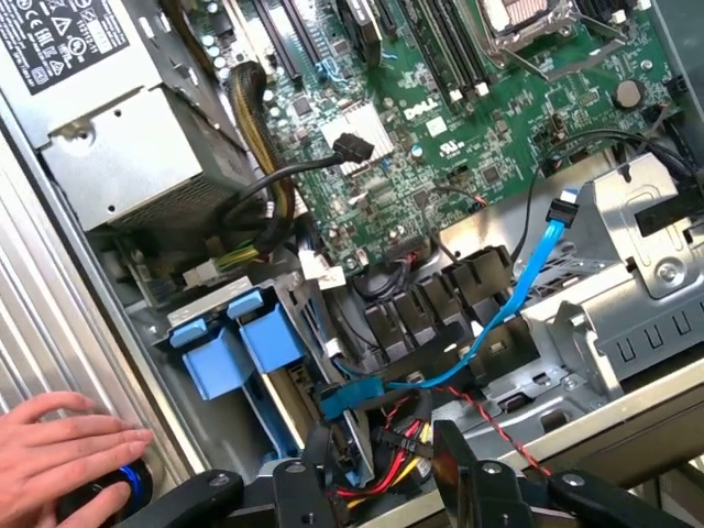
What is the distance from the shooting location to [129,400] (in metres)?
0.384

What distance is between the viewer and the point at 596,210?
27.0 cm

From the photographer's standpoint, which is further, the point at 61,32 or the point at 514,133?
the point at 514,133

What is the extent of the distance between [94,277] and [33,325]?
0.806 feet

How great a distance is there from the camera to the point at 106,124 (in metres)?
0.199

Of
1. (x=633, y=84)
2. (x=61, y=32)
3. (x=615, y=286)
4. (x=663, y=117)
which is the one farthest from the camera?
(x=633, y=84)

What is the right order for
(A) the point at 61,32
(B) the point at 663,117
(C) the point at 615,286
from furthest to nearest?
(B) the point at 663,117 > (C) the point at 615,286 > (A) the point at 61,32

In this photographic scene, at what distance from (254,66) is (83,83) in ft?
0.345

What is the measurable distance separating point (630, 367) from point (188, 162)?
0.946ft

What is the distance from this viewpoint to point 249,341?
0.214 meters

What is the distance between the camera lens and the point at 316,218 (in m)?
0.350

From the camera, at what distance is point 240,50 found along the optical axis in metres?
0.340

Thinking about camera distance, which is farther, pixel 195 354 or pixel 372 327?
pixel 372 327

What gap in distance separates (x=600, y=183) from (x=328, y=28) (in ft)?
0.765

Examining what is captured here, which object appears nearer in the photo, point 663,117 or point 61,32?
point 61,32

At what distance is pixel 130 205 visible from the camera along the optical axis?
20.2 cm

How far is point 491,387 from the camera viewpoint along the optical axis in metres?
0.276

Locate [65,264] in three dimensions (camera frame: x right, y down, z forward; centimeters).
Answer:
(-25.1, -0.4, 37.7)

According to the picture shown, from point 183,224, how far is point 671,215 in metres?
0.301

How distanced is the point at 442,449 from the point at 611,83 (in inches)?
13.73

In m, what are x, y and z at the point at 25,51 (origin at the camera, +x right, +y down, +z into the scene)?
(-0.147, -0.099, 0.194)

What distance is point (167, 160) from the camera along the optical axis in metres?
0.200

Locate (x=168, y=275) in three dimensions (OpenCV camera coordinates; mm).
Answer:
(-97, 3, 230)
